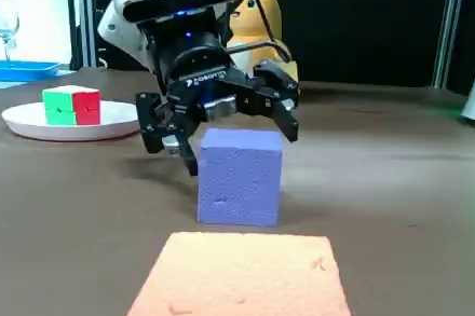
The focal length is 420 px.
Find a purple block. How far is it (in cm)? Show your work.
Position in the image: (240, 177)
Edge pixels: (237, 225), (241, 130)
Apparent size = √((241 − 237)² + (225 − 130)²) = 95 px
Physical size ≈ 7.5 cm
Depth = focal length × physical size / apparent size = 420 × 7.5 / 95 = 33.2 cm
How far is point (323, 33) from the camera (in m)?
1.362
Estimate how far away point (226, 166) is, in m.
0.300
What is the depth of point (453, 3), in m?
1.338
